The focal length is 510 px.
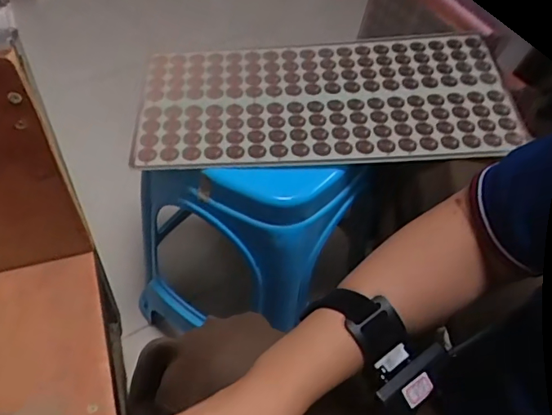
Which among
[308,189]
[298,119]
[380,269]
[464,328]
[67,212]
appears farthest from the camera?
[298,119]

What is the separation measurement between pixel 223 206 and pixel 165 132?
5.02 inches

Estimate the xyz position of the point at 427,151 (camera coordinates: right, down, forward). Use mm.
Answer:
(192, -71, 642)

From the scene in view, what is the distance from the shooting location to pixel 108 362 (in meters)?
0.532

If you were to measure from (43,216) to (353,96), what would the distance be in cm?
42.8

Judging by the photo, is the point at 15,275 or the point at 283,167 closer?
the point at 15,275

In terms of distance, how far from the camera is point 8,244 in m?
0.529

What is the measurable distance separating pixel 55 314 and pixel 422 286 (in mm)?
396

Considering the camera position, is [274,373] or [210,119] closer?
[274,373]

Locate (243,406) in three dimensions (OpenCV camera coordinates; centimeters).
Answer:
(-2.0, 12.2, 31.1)

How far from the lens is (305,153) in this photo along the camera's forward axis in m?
0.642

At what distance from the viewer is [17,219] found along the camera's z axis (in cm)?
50.8

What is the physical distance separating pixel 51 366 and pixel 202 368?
191mm

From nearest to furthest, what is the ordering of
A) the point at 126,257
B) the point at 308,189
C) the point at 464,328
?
the point at 464,328, the point at 308,189, the point at 126,257

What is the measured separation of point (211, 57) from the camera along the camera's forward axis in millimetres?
753

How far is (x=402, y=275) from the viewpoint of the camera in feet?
1.254

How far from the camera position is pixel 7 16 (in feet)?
5.707

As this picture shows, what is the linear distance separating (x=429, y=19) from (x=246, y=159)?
0.421 m

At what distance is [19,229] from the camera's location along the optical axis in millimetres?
518

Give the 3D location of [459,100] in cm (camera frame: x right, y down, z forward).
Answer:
(25.3, -14.7, 69.9)

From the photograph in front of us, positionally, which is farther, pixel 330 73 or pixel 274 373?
pixel 330 73

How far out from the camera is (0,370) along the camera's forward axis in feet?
1.696

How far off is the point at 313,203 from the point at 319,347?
302 mm
